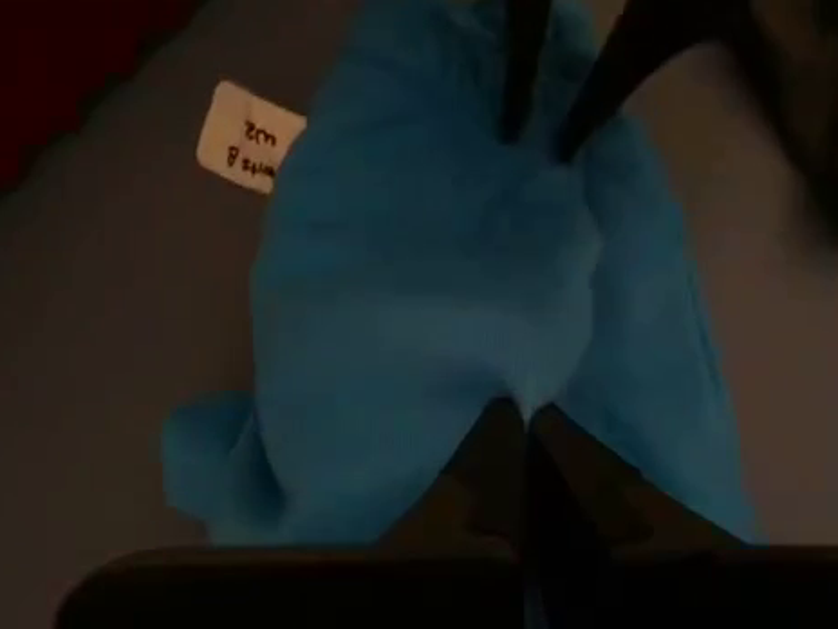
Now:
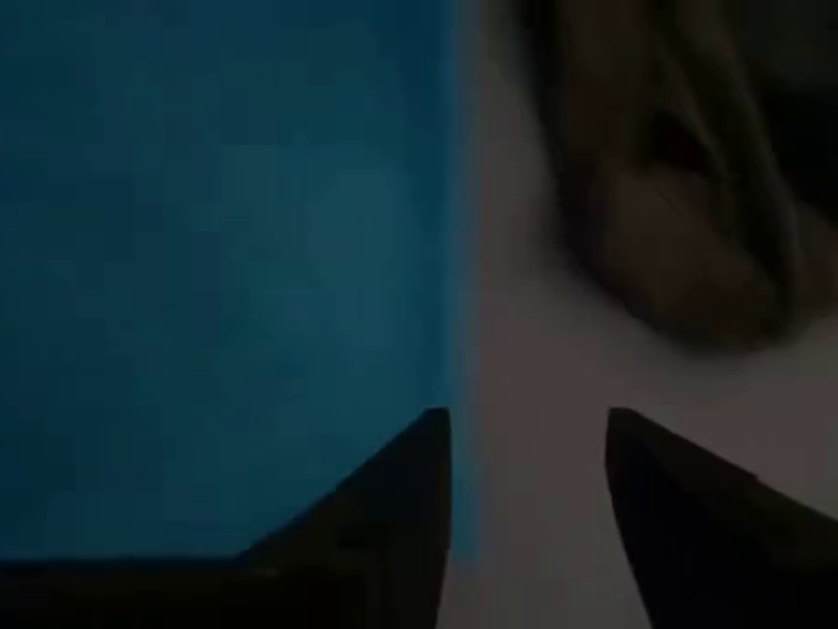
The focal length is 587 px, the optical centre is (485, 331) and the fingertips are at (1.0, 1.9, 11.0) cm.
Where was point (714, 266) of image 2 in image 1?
out of view
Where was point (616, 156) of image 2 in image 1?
out of view
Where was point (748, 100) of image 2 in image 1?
out of view
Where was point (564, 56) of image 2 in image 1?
[777, 68]
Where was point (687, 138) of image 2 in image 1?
out of view
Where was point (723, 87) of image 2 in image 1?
out of view
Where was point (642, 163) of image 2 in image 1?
out of view
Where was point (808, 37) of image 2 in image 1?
out of view
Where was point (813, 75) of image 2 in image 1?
out of view
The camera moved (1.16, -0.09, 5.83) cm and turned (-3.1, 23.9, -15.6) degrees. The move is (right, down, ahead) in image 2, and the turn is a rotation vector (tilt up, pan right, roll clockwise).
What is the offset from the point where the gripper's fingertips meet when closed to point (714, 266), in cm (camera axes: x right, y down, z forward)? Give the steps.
Match in image 1: out of view, so can't triangulate
Depth ≈ 21.3 cm
Right of the camera = (x - centre x) * depth / focal length = (714 - 485) * 21.3 / 587 = 8.3 cm
Down from the camera = (y - centre y) * depth / focal length = (266 - 331) * 21.3 / 587 = -2.4 cm
From the fingertips = (right, down, depth) - fingertips = (8.3, -2.4, 21.3) - (1.0, 1.9, 11.0) = (7.3, -4.3, 10.3) cm
Between the fingers? no
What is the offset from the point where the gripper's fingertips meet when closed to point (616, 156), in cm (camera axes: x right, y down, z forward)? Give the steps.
Match in image 1: out of view, so can't triangulate
Depth ≈ 21.6 cm
Right of the camera = (x - centre x) * depth / focal length = (616 - 485) * 21.6 / 587 = 4.8 cm
Down from the camera = (y - centre y) * depth / focal length = (156 - 331) * 21.6 / 587 = -6.4 cm
From the fingertips = (right, down, depth) - fingertips = (4.8, -6.4, 21.6) - (1.0, 1.9, 11.0) = (3.8, -8.3, 10.6) cm
Between the fingers? no
